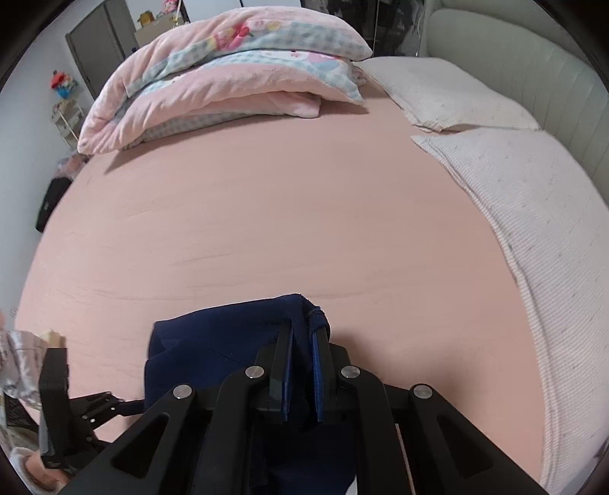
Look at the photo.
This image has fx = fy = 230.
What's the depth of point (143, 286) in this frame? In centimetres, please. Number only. 32.6
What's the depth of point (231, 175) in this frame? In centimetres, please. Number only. 42.9
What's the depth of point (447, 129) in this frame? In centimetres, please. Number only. 41.0
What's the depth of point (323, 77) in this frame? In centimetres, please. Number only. 41.2
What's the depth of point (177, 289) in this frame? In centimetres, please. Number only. 31.0
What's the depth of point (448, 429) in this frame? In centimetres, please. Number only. 4.7
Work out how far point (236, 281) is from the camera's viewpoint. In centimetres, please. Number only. 30.4
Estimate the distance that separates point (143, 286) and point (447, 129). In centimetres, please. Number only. 71.5
